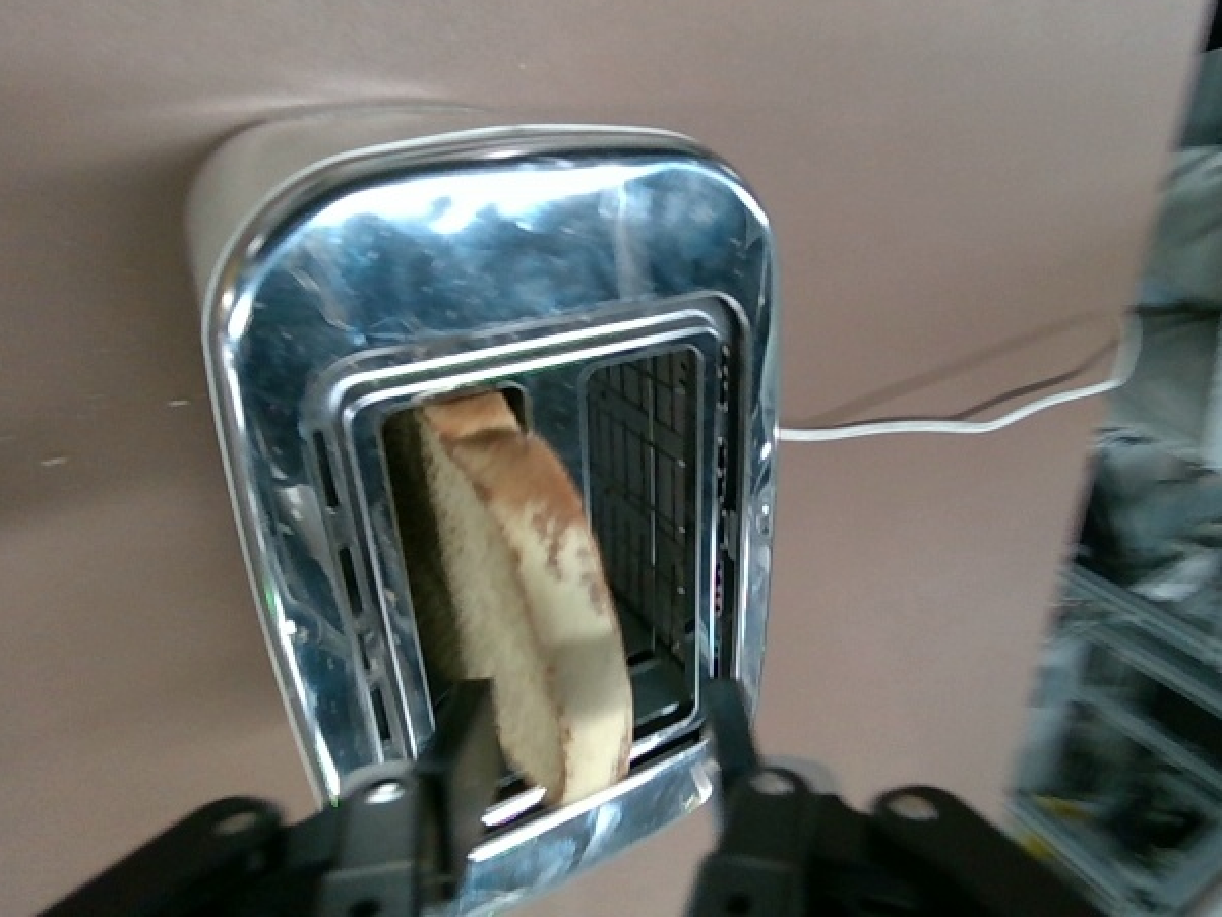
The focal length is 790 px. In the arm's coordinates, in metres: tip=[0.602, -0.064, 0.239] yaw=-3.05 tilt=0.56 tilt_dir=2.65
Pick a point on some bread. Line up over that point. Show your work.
Bread: pixel (521, 592)
Going straight down, the gripper lands at: (561, 660)
Offset right in the picture ≈ -0.005 m
Offset up in the picture ≈ 0.014 m
Picture right, in the arm's axes = (cos(yaw), sin(yaw)) = (cos(-3.05), sin(-3.05)) = (-0.996, -0.091)
Picture up, in the arm's axes = (-sin(yaw), cos(yaw)) = (0.091, -0.996)
Move = offset right × picture right + offset up × picture up = -0.005 × (-0.996, -0.091) + 0.014 × (0.091, -0.996) = (0.006, -0.013) m
Goal = tip + move = (0.602, -0.064) + (0.006, -0.013) = (0.608, -0.077) m
Length of the move = √(0.006² + (-0.013)²) = 0.014 m
Lined up already (within 0.02 m)? 0.014 < 0.02, so yes
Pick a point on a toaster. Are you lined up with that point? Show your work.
Toaster: pixel (486, 247)
Going straight down, the gripper lands at: (561, 660)
Offset right in the picture ≈ 0.004 m
Offset up in the picture ≈ 0.087 m
Picture right, in the arm's axes = (cos(yaw), sin(yaw)) = (cos(-3.05), sin(-3.05)) = (-0.996, -0.091)
Picture up, in the arm's axes = (-sin(yaw), cos(yaw)) = (0.091, -0.996)
Move = offset right × picture right + offset up × picture up = 0.004 × (-0.996, -0.091) + 0.087 × (0.091, -0.996) = (0.004, -0.087) m
Goal = tip + move = (0.602, -0.064) + (0.004, -0.087) = (0.606, -0.151) m
Length of the move = √(0.004² + (-0.087)²) = 0.087 m
Lined up (within 0.02 m)? 0.087 ≥ 0.02, so no
